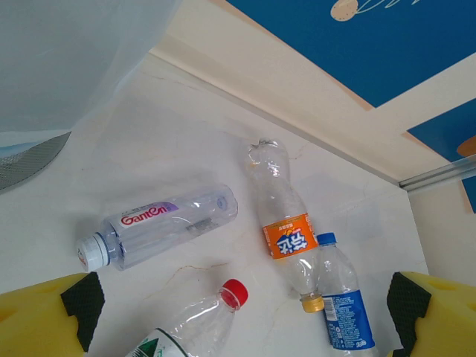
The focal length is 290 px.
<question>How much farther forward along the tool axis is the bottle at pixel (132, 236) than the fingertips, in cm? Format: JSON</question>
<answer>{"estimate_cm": 15.9}</answer>
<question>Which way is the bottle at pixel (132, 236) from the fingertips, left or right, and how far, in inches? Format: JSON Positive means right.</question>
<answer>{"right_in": -4.1}</answer>
